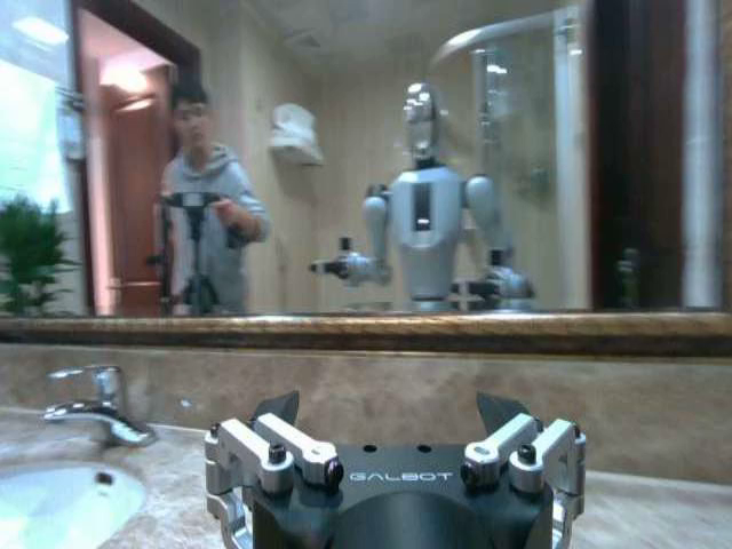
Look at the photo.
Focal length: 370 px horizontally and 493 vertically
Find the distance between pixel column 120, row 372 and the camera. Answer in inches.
26.1 inches

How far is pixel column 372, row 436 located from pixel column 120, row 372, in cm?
46.3 centimeters

